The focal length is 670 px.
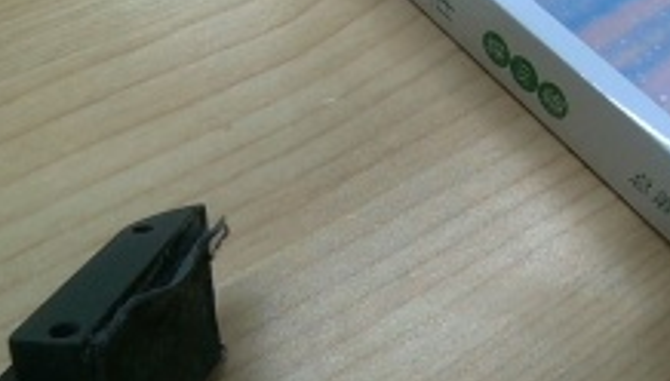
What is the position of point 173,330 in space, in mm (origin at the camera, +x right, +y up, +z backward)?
(-18, -16, -77)

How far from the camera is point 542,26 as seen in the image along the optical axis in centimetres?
11.2

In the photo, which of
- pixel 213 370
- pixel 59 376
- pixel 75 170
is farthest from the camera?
pixel 75 170

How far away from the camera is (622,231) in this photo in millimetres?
109

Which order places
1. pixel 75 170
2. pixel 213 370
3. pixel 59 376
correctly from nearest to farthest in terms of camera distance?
pixel 59 376 < pixel 213 370 < pixel 75 170

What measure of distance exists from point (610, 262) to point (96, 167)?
91mm

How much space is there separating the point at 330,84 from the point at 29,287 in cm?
6.4

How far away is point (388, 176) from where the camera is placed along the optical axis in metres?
0.12

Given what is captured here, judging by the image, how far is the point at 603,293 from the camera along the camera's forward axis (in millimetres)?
104

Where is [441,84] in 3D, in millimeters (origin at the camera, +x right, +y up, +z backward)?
(21, 20, -129)

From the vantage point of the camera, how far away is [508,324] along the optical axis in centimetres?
10.2

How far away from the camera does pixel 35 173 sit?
124 mm

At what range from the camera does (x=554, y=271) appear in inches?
4.19

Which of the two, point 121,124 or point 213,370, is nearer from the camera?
point 213,370

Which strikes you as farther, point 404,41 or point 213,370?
point 404,41

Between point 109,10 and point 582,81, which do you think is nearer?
point 582,81

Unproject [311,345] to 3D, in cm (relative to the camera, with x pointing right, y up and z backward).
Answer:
(-0.3, -2.4, -10.3)

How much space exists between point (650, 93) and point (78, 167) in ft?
0.33

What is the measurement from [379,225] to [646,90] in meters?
0.05

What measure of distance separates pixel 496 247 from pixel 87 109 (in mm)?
81

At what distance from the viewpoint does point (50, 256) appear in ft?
0.38

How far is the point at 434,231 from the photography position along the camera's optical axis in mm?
112

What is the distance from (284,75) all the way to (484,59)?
1.52 inches
